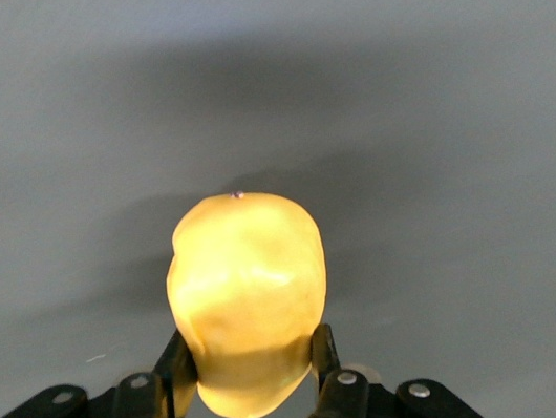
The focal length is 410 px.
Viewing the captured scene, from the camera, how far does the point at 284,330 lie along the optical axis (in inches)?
5.37

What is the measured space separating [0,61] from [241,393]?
0.479 feet

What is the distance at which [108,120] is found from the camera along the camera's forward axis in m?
0.161

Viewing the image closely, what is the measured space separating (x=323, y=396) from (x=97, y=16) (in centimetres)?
14.7

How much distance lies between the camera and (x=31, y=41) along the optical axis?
5.69 inches

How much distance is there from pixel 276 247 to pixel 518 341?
0.762 ft

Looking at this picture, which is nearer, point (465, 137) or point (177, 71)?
point (177, 71)

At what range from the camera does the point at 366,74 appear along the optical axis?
0.174m

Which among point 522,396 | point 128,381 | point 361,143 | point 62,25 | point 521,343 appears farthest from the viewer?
point 522,396

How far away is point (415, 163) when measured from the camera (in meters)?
0.198

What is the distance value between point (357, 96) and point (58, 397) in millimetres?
153

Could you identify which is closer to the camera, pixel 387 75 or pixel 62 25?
pixel 62 25

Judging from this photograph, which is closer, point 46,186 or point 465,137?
point 46,186

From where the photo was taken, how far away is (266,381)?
0.141 metres

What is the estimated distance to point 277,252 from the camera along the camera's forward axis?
13.3cm

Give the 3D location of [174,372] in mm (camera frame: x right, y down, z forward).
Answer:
(-32, 51, 127)

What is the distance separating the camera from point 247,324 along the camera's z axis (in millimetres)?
132

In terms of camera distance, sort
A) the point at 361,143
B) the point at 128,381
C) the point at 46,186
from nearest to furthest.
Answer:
the point at 128,381, the point at 46,186, the point at 361,143

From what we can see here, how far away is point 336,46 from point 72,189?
0.125m

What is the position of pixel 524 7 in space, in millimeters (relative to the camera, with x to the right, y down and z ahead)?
(107, -88, 175)

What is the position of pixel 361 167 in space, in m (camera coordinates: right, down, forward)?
(0.040, -0.020, 0.193)

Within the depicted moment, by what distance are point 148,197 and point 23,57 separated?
6.9 centimetres

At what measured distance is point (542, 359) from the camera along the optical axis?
0.291 m
